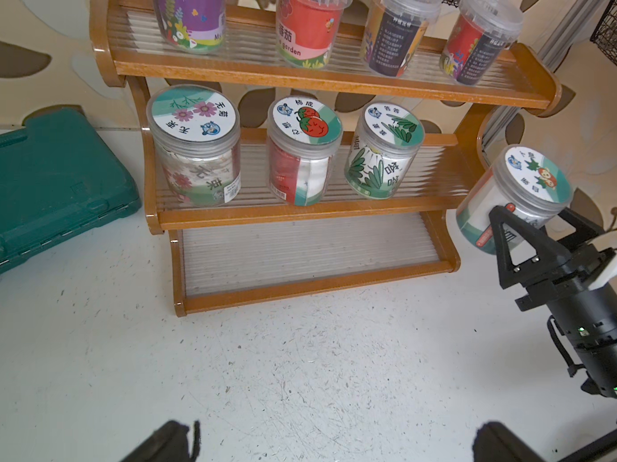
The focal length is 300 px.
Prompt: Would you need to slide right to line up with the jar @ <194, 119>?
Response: No

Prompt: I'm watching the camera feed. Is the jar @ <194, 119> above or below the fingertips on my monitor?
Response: Above

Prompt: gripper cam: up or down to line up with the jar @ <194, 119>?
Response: up

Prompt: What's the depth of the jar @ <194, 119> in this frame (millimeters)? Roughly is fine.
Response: 287

